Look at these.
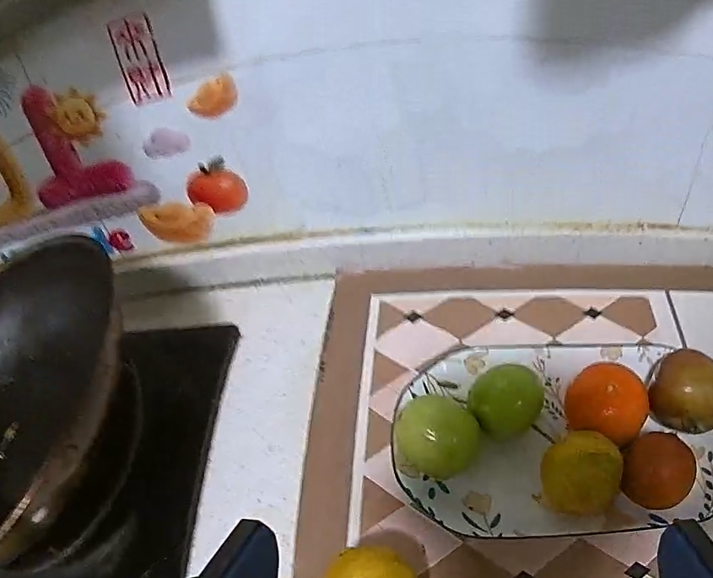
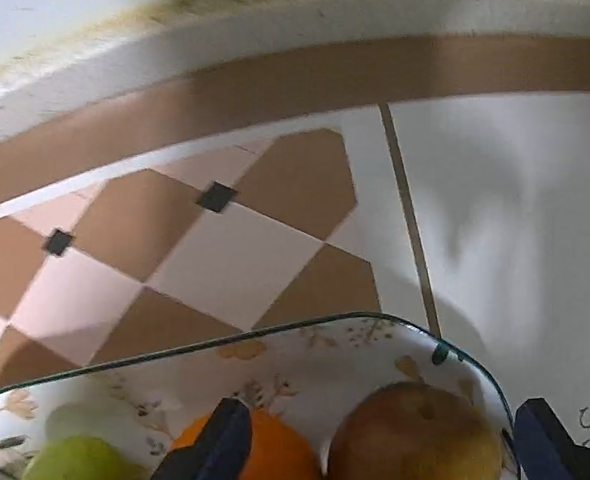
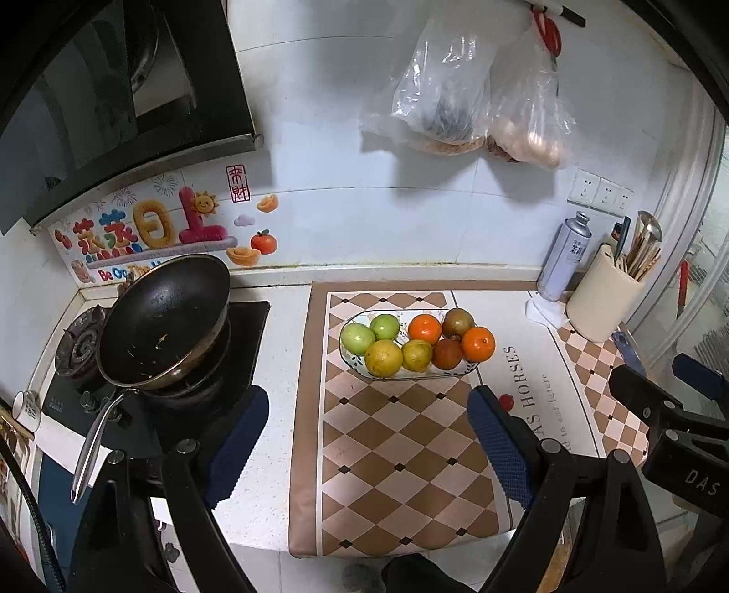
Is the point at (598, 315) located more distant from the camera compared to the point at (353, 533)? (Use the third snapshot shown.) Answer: yes
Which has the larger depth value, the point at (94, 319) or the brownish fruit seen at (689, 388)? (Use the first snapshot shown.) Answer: The farther one is the point at (94, 319).
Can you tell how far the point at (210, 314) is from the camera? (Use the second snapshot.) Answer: I'd say 0.189 m.
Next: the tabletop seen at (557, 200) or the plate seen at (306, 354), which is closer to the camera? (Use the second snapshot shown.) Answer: The plate is closest.
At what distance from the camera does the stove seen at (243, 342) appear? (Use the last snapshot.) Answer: It's 0.527 m away.
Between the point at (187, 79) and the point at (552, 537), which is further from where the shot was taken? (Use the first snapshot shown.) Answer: The point at (187, 79) is farther.
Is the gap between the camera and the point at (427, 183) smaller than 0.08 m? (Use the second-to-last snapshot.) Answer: no
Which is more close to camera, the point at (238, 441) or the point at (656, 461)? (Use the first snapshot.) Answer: The point at (656, 461) is in front.
